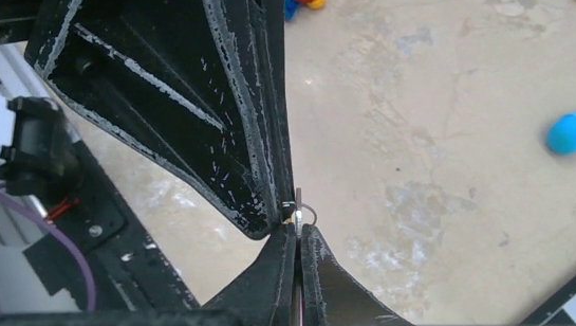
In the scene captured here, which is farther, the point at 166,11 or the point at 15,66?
the point at 15,66

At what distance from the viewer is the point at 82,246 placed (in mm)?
543

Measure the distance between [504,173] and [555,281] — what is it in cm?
14.4

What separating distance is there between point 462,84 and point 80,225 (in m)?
0.523

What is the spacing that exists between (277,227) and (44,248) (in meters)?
0.502

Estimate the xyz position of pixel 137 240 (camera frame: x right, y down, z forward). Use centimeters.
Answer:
(-18.0, 9.3, 55.2)

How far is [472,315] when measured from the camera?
524 millimetres

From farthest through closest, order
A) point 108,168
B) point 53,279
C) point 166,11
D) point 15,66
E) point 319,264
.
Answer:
point 15,66 → point 108,168 → point 53,279 → point 166,11 → point 319,264

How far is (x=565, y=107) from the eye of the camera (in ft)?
2.001

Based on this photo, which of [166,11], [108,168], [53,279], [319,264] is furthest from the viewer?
[108,168]

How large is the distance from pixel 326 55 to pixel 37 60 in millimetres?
532

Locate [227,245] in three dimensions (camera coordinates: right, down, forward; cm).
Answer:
(-7.2, 9.9, 55.3)

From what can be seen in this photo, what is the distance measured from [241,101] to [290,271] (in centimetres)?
4.8

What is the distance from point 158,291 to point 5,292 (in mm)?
175

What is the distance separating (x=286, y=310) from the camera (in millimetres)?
82

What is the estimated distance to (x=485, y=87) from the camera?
24.39 inches

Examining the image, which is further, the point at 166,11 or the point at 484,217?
the point at 484,217

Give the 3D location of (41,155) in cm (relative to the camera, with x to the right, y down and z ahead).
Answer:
(-23.8, -0.7, 44.9)

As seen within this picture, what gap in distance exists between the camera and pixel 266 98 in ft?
0.436

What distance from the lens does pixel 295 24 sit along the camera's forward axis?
651mm

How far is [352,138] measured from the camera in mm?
597

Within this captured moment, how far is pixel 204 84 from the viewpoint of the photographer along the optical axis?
5.15 inches
